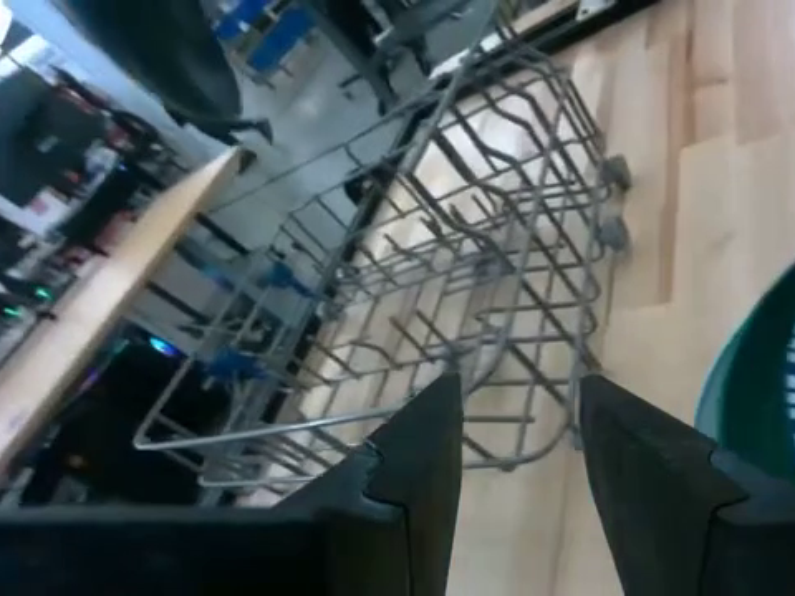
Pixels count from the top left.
1. Would the fingertips stop short of the rack at column 438, row 282 with the gripper advancing 20cm?
yes
2. Which way do we move the rack at column 438, row 282 to line it up with the gripper, right or left in the photo?
right
